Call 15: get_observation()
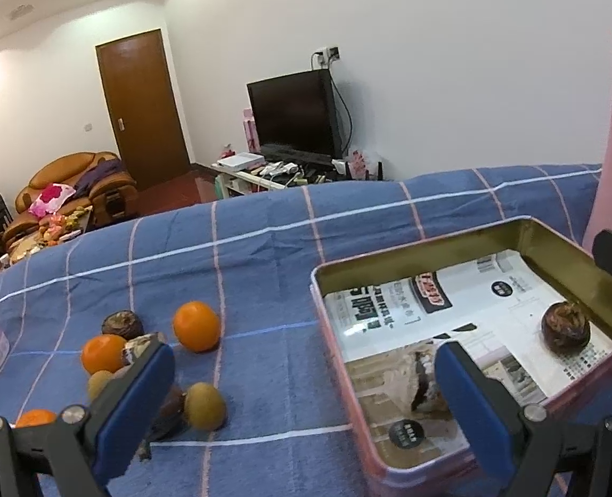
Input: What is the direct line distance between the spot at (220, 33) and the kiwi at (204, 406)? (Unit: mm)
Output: 2903 millimetres
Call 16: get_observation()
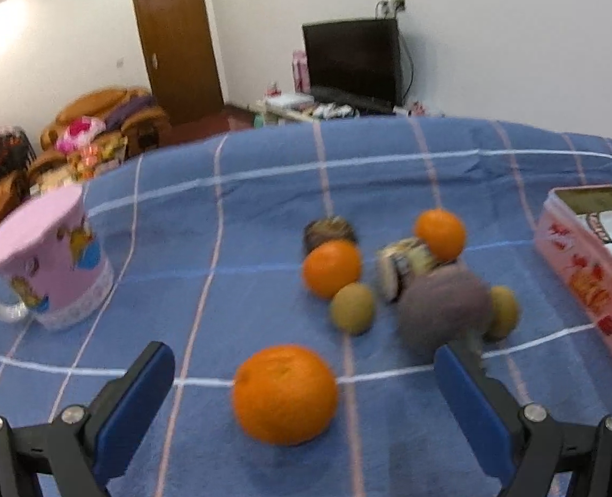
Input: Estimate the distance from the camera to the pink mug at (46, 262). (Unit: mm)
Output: 171 millimetres
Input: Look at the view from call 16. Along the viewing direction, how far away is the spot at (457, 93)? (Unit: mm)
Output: 1207 millimetres
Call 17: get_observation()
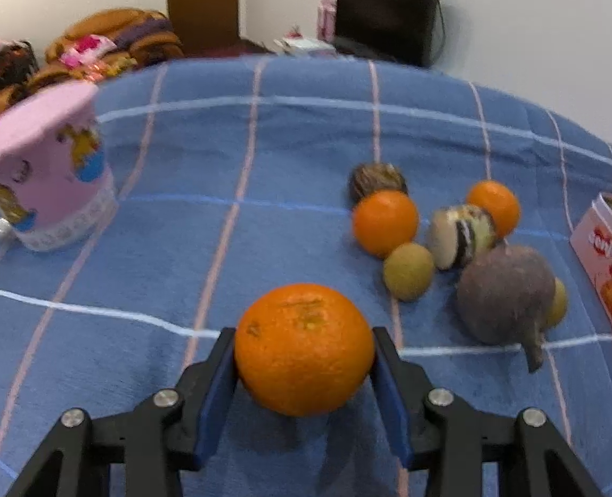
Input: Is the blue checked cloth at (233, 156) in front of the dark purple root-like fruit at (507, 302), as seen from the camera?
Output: no
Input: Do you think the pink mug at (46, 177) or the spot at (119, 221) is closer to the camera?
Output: the pink mug at (46, 177)
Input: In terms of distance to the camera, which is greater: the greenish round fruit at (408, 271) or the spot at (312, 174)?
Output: the spot at (312, 174)
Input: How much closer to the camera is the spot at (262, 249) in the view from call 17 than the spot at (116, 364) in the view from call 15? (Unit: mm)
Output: 30 millimetres
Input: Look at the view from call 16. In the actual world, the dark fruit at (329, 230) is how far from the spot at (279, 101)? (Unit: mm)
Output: 1988 millimetres
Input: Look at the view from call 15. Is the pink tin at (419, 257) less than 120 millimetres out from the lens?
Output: no
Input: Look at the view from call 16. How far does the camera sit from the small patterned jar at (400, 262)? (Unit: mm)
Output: 180 millimetres
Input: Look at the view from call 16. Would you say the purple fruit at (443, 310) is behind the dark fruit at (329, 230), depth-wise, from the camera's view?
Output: no
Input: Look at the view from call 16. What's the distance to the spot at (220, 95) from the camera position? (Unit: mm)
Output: 3891 millimetres
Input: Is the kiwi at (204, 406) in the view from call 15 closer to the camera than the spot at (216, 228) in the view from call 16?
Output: yes
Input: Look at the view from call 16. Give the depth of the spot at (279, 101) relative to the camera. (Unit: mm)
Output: 1965 millimetres
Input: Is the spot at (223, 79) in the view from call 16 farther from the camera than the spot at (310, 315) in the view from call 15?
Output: yes
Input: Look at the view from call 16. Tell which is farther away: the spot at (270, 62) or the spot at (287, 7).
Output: the spot at (270, 62)
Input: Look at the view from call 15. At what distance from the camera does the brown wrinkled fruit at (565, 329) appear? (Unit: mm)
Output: 154 millimetres
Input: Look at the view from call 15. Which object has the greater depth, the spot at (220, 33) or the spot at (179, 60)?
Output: the spot at (179, 60)
